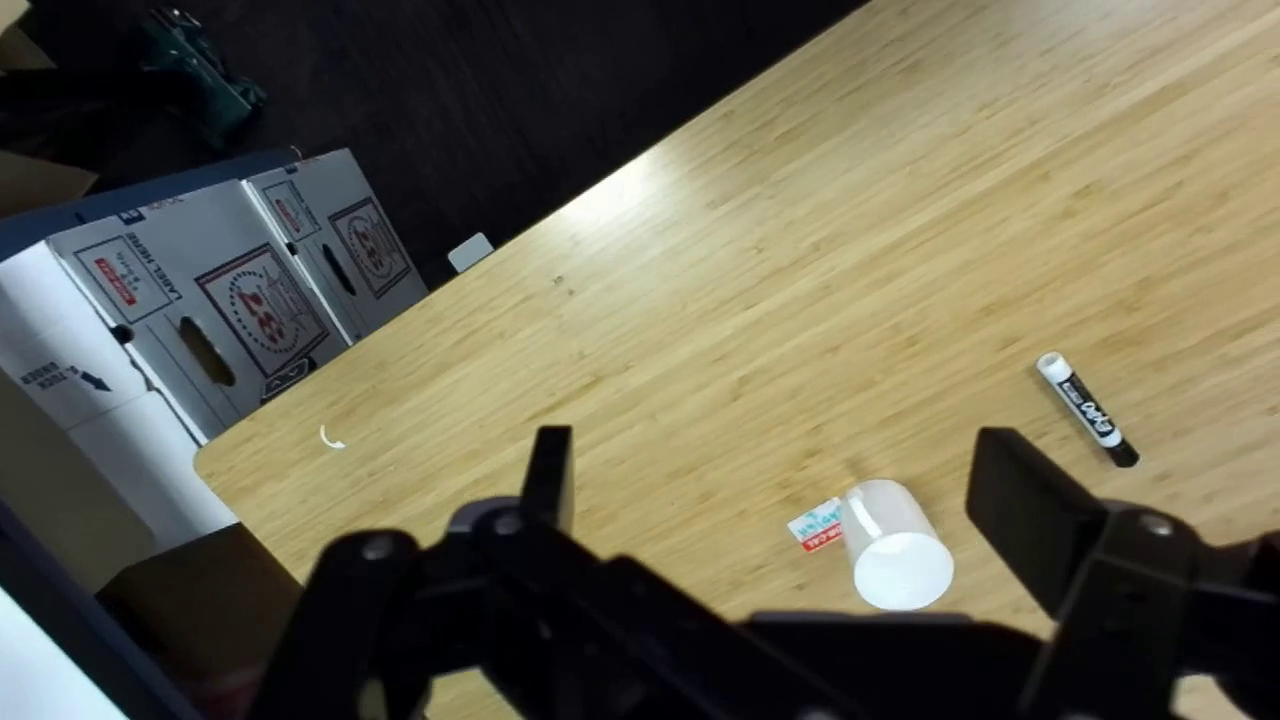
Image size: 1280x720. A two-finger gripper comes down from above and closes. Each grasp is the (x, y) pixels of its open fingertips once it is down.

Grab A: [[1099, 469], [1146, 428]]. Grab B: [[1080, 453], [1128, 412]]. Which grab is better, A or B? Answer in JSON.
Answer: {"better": "B", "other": "off_balance"}

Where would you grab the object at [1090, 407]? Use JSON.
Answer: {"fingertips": [[1061, 421], [1104, 393]]}

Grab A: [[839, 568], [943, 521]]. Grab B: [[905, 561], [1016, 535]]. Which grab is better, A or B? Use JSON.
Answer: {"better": "A", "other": "finger_hits_object"}

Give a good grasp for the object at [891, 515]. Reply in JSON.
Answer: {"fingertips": [[838, 562], [947, 525]]}

